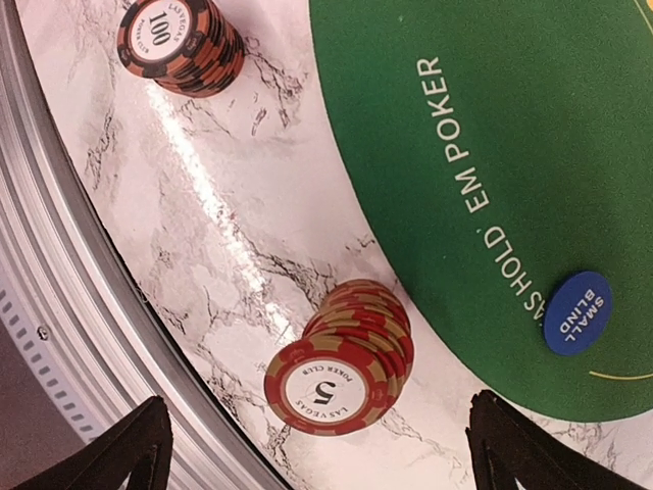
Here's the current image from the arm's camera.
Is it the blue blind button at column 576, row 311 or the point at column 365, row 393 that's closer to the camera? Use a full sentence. Of the blue blind button at column 576, row 311 and the point at column 365, row 393, the shallower in depth is the point at column 365, row 393.
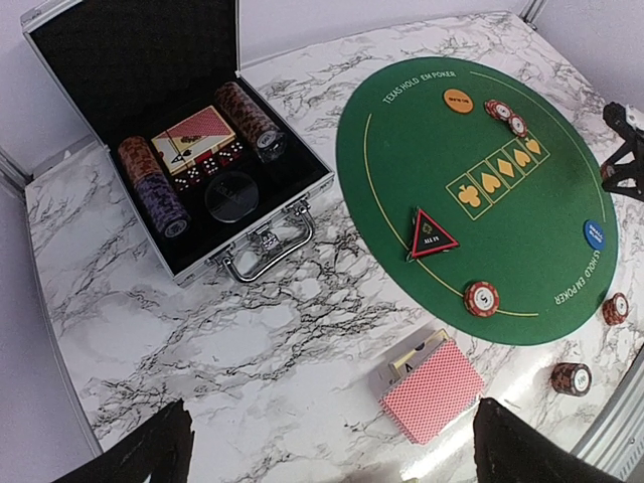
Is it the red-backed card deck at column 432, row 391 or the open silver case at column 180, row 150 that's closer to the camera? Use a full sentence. Of the red-backed card deck at column 432, row 391 and the open silver case at column 180, row 150, the shallower in depth is the red-backed card deck.
